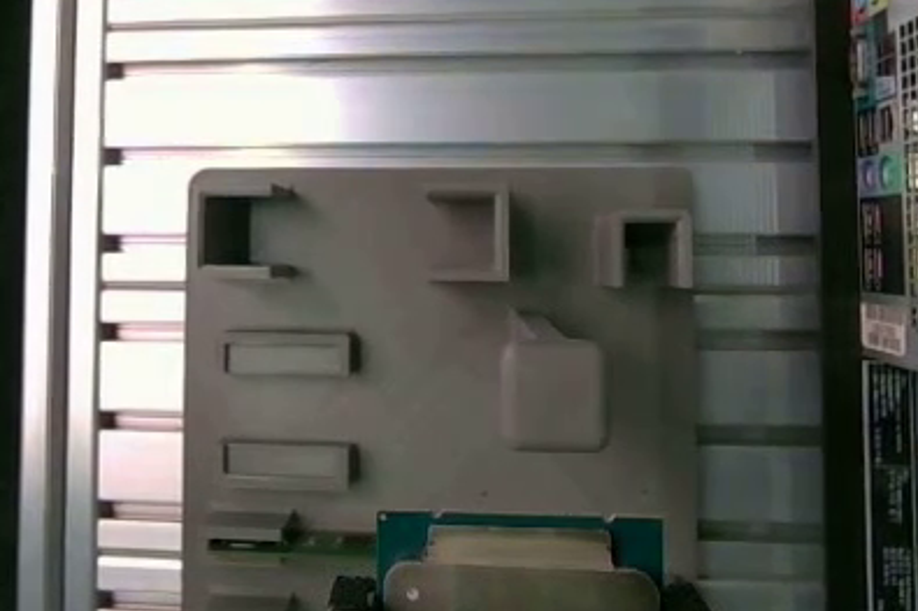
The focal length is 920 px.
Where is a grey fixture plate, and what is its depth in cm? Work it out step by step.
Location: (424, 312)
Endpoints: (184, 407), (698, 407)
Apparent size = 698 − 184 = 514 px
Actual size ≈ 21.7 cm
Depth = focal length × actual size / apparent size = 920 × 21.7 / 514 = 38.8 cm
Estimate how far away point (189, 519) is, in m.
0.40
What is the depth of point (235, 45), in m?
0.42
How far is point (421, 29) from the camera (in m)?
0.41
